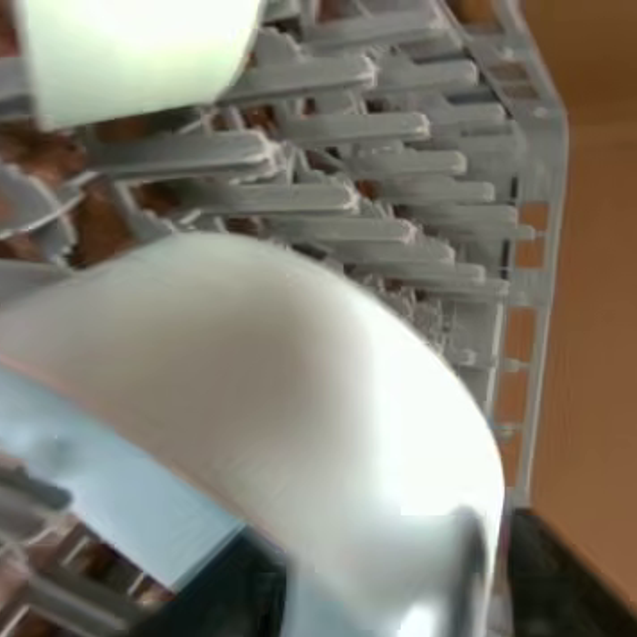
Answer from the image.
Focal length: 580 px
wrist-cam end effector alignment to the pale blue bowl located at x=240, y=376: left by 2.3 cm, up by 2.7 cm
